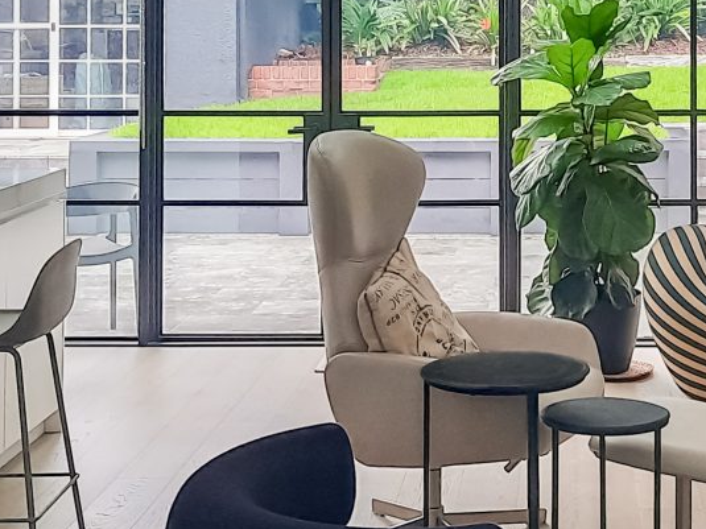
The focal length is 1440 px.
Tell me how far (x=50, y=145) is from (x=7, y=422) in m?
2.90

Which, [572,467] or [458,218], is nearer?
[572,467]

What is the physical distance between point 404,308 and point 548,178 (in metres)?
2.37

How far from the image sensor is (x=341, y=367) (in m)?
3.88

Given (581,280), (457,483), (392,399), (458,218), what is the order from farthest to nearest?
(458,218), (581,280), (457,483), (392,399)

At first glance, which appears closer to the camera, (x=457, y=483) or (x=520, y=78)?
(x=457, y=483)

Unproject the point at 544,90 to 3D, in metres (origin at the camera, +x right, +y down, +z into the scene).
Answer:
(0.97, -0.88, 7.28)

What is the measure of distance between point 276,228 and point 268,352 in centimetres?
68

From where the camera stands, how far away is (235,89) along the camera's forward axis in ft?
24.3

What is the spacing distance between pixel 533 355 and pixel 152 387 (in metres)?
2.95

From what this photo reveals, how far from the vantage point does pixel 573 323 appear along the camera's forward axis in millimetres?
4373

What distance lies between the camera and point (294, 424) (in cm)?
558

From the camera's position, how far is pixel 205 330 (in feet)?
24.6

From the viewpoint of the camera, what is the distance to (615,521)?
14.3ft

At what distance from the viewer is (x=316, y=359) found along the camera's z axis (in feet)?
23.0

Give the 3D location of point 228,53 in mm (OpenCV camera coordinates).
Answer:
(-635, -1081, 7385)

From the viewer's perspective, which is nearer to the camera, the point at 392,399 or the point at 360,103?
the point at 392,399

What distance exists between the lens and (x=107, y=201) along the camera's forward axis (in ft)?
24.5

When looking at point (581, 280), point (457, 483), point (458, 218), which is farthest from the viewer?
point (458, 218)

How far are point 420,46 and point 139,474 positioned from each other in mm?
3233

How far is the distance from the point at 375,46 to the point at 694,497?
3.51 m

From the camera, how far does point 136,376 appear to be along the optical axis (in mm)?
6589

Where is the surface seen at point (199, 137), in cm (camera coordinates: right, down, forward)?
(-79, -65, 741)
